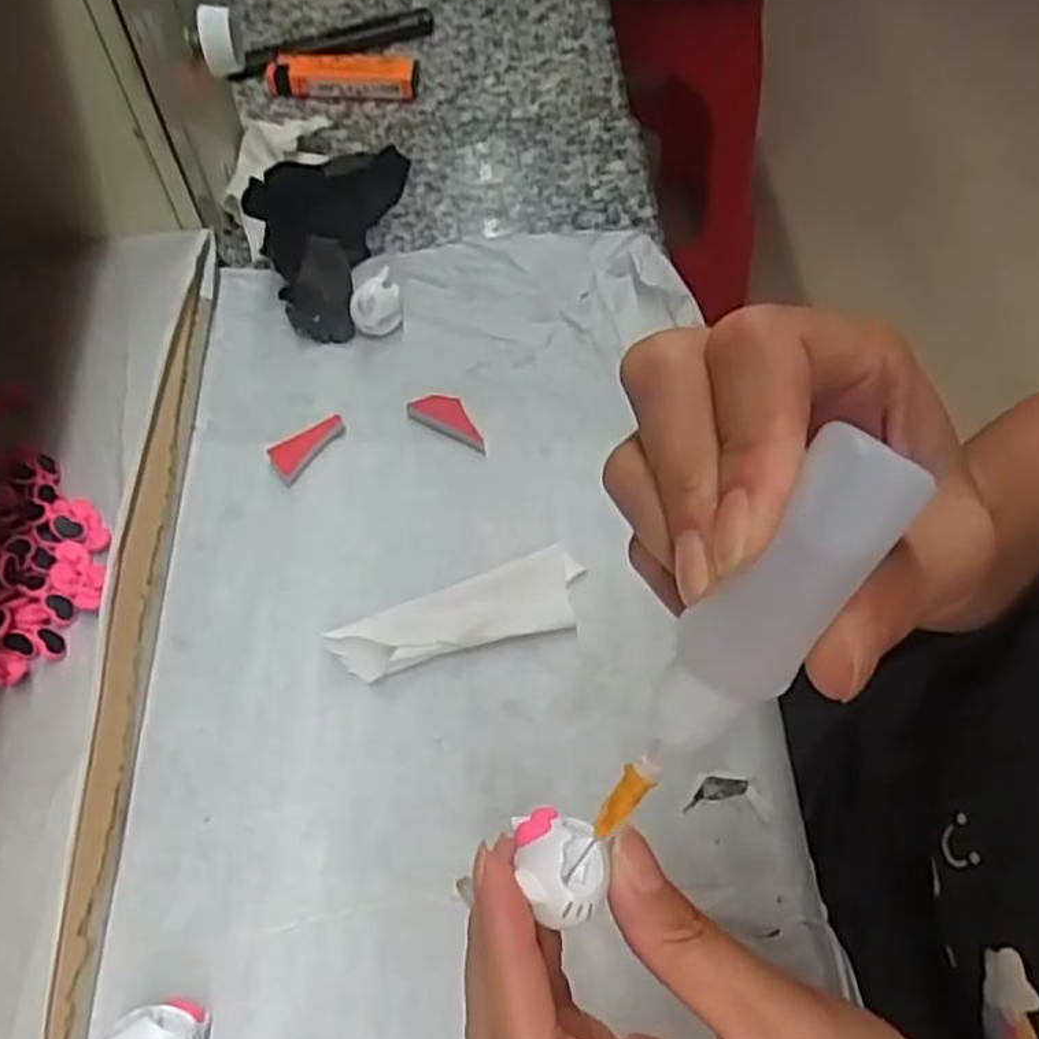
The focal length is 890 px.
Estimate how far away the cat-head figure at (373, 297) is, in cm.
37.9
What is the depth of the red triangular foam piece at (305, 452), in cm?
35.3
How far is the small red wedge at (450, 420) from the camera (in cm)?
35.8
